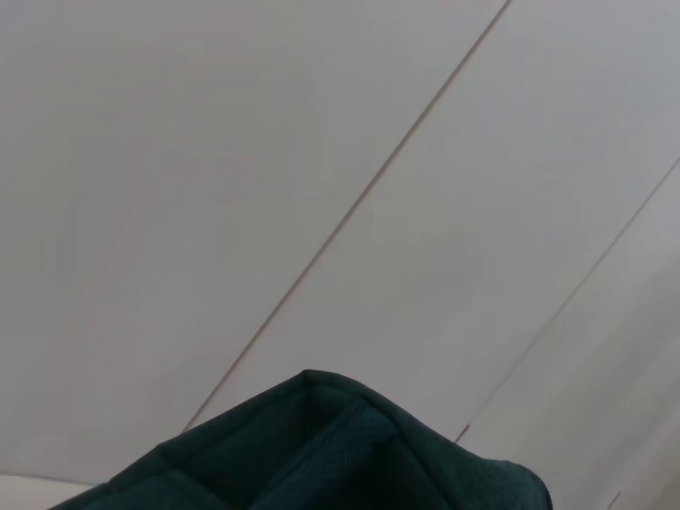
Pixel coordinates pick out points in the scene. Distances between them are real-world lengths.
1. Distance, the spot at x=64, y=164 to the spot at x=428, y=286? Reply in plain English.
The straight-line distance between the spot at x=64, y=164 and the spot at x=428, y=286 is 32.9 centimeters.
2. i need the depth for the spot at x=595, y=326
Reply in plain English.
The spot at x=595, y=326 sits 80.9 centimeters from the camera.
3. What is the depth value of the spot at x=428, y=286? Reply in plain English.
Along the camera's viewing axis, the spot at x=428, y=286 is 56.7 centimeters out.
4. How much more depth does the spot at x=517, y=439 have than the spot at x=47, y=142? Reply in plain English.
Behind the spot at x=47, y=142, at a greater camera distance, sits the spot at x=517, y=439, by 52.9 centimeters.
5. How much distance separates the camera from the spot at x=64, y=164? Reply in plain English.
The spot at x=64, y=164 is at a depth of 33.4 centimeters.
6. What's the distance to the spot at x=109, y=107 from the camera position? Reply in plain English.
Seen from the camera, the spot at x=109, y=107 lies at a depth of 33.2 centimeters.
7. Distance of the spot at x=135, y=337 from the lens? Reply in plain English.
The spot at x=135, y=337 has a depth from the camera of 41.5 centimeters.
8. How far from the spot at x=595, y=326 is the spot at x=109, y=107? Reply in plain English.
From the spot at x=109, y=107 to the spot at x=595, y=326 it is 66.8 centimeters.
